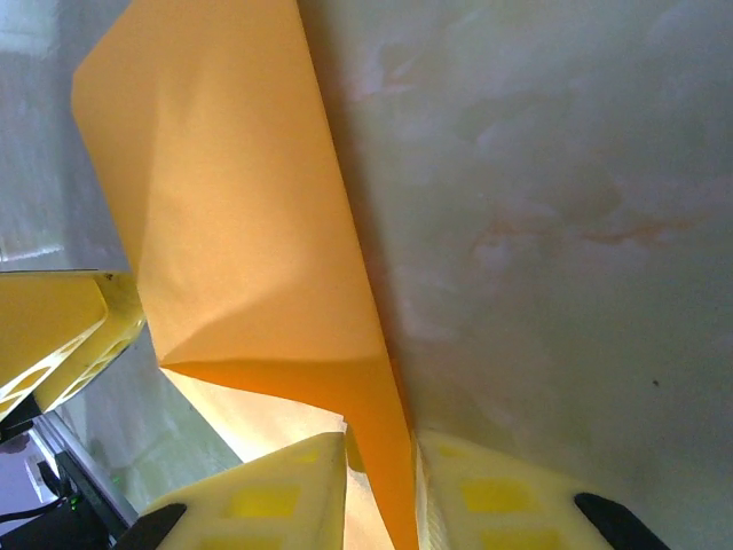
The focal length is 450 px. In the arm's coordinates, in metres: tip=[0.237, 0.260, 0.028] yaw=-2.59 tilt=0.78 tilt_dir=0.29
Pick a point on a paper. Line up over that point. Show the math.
Paper: at (229, 206)
Spot straight below the gripper: (418, 423)
Offset right in the picture ≈ -0.050 m
Offset up in the picture ≈ 0.048 m
Picture right, in the arm's axes = (cos(yaw), sin(yaw)) = (cos(-2.59), sin(-2.59)) = (-0.852, -0.524)
Picture up, in the arm's axes = (-sin(yaw), cos(yaw)) = (0.524, -0.852)
Move = offset right × picture right + offset up × picture up = -0.050 × (-0.852, -0.524) + 0.048 × (0.524, -0.852) = (0.068, -0.015) m
New position = tip + move = (0.237, 0.260) + (0.068, -0.015) = (0.305, 0.245) m
Distance to move = √(0.068² + (-0.015)²) = 0.070 m
Lined up to begin with (within 0.02 m)? 0.070 ≥ 0.02, so no
